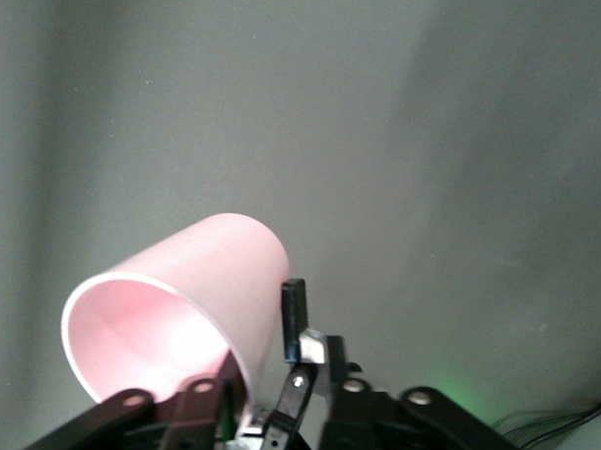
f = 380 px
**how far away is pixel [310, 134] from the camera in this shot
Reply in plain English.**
Pixel [310, 134] has a depth from the camera of 53.0 cm.

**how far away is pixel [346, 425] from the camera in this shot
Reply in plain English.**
Pixel [346, 425] has a depth from the camera of 9.3 cm.

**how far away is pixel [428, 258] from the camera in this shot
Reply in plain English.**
Pixel [428, 258] has a depth from the camera of 58.6 cm.

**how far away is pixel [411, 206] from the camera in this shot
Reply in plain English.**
Pixel [411, 206] has a depth from the camera of 55.9 cm.

